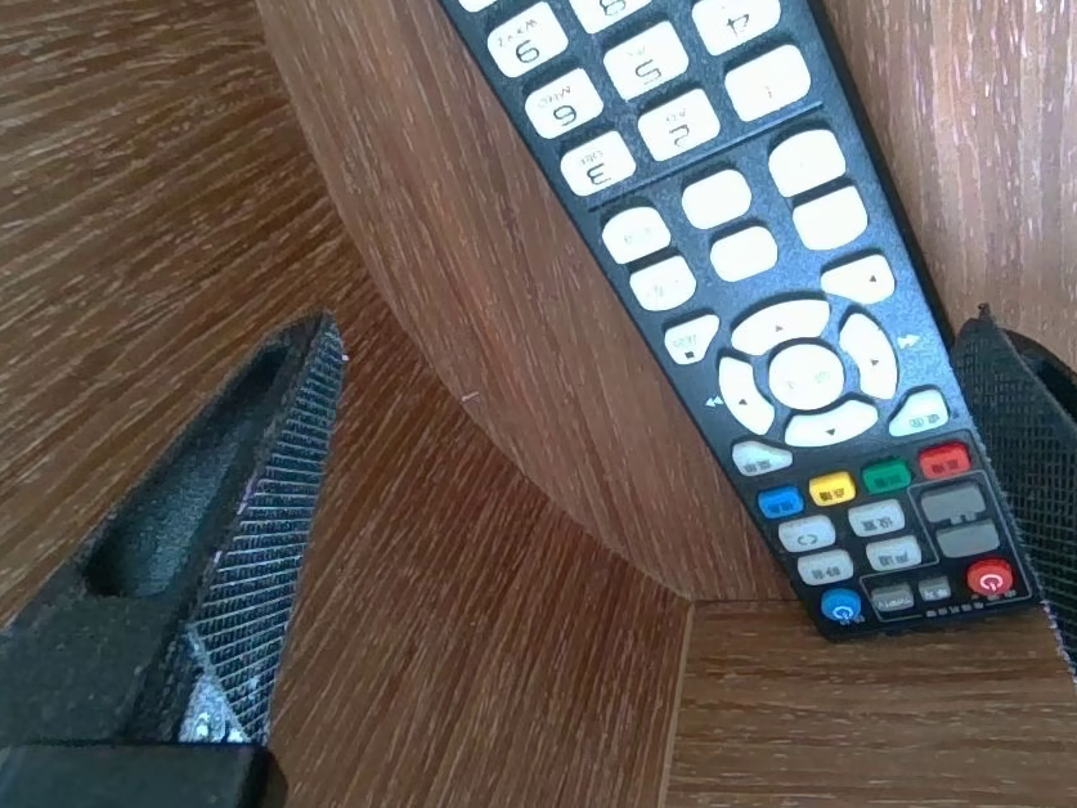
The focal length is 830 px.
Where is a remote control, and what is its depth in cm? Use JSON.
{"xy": [637, 21], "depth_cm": 11.9}
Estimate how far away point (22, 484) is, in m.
0.10
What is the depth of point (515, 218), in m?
0.17
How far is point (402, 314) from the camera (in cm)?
18.6
